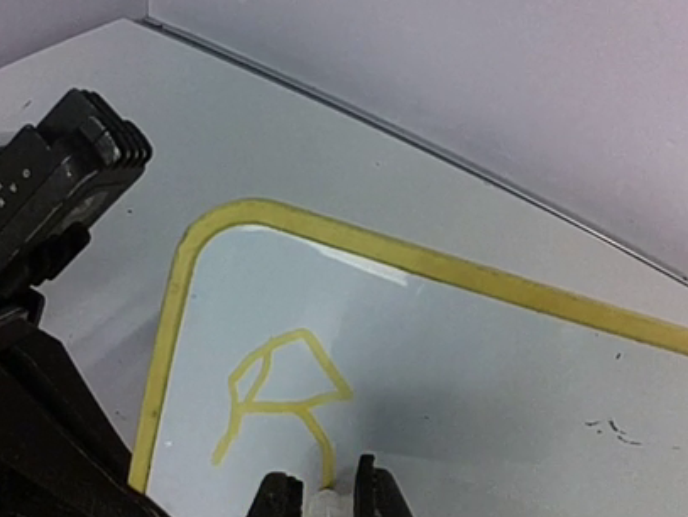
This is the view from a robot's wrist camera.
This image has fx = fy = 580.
Question: How far is pixel [426, 100] from me, looking through this camera?
Answer: 53.9 centimetres

Question: distance pixel [166, 103] and pixel [151, 465]
Answer: 42.9 centimetres

Question: Looking at this photo, what's the depth of pixel [592, 5]?
Answer: 40.3 centimetres

Question: Guess how far pixel [151, 465] is from the lens.
Answer: 14.9 centimetres

Question: From the camera, how far is pixel [166, 103]?
Answer: 51.0 centimetres

Question: depth of pixel [41, 467]
Answer: 13.6 centimetres

Question: Where along the depth axis is pixel [7, 12], counting from the camera?
Answer: 51.0 centimetres

Question: What's the z-distance of pixel [413, 337] from the camera?
Answer: 12.8 centimetres

